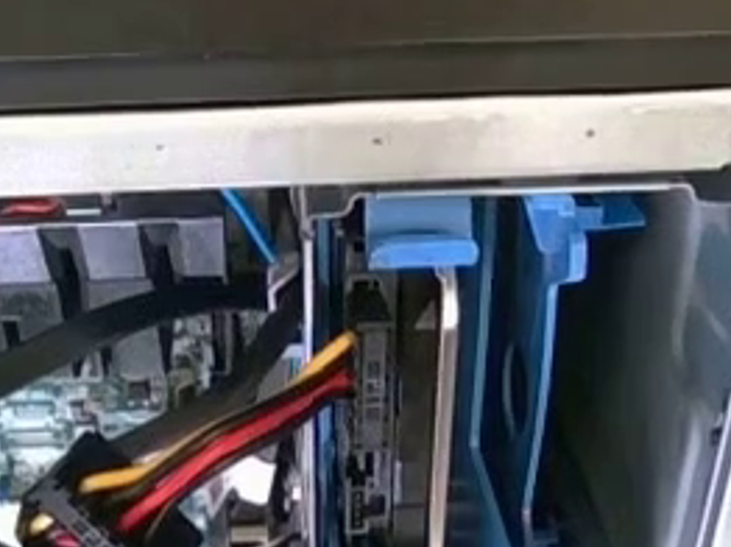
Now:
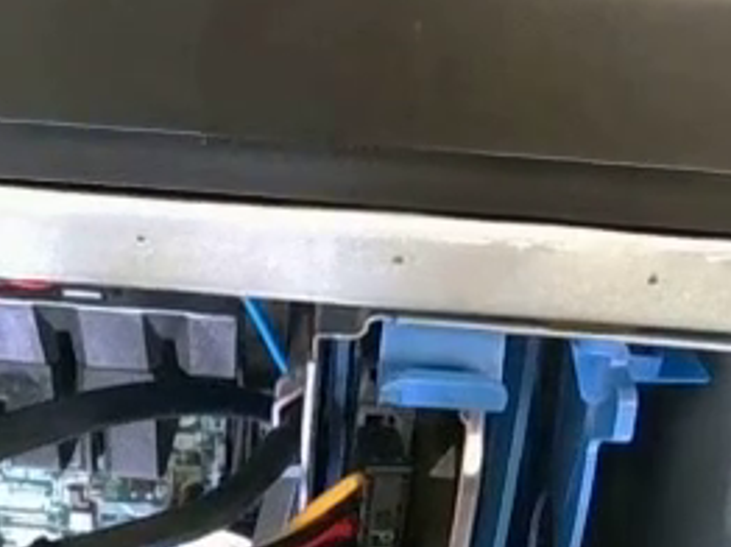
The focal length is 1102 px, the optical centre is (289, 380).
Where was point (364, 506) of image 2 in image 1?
[357, 359]
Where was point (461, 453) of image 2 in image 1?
[440, 307]
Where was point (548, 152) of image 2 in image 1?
[493, 34]
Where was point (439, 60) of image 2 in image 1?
out of view
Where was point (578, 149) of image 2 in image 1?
[518, 29]
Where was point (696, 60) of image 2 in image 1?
out of view
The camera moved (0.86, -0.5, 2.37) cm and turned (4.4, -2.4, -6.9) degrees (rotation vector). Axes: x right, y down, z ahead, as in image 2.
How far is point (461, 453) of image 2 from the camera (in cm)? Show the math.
Same point in image 1: (440, 307)
Lens distortion: small
Without the rotation = (440, 307) rotated by (-4.4, 2.4, 6.9) degrees = (490, 413)
Parallax in y = 413 − 453 = -40 px
Pixels from centre = 413 − 380 = 33 px
Depth = (focal length × move down − pixels from centre × move ahead) ÷ parallax = (1102 × (-0.5) − 33 × 2.37) ÷ (-40) = (-551 − 78.21) ÷ (-40) = -629.21 ÷ (-40) = 15.7 cm
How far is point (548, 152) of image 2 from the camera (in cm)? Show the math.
Same point in image 1: (493, 34)
Lens distortion: small
Without the rotation = (493, 34) rotated by (-4.4, 2.4, 6.9) degrees = (571, 151)
Parallax in x = 571 − 548 = 23 px
Pixels from centre = 571 − 289 = 282 px
Depth = (focal length × move right − pixels from centre × move ahead) ÷ parallax = (1102 × 0.86 − 282 × 2.37) ÷ 23 = (947.72 − 668.34) ÷ 23 = 279.38 ÷ 23 = 12.1 cm
